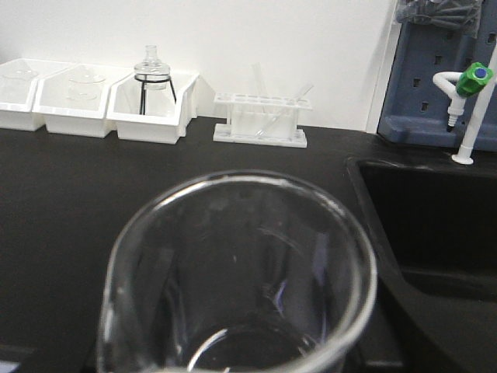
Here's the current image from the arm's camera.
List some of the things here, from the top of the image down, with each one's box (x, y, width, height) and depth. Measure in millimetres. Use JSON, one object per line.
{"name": "blue pegboard", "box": [378, 0, 119, 151], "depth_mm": 970}
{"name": "white lab faucet", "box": [433, 45, 64, 120], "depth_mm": 736}
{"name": "clear glass flask", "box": [134, 45, 36, 45], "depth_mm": 850}
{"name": "white plastic bin", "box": [0, 58, 72, 73], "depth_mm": 951}
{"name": "white plastic bin", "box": [33, 64, 100, 74], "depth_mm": 901}
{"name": "white plastic bin", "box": [107, 71, 92, 73], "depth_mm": 816}
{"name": "black metal tripod", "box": [134, 75, 42, 40], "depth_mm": 842}
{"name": "black sink", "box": [348, 159, 149, 214], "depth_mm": 894}

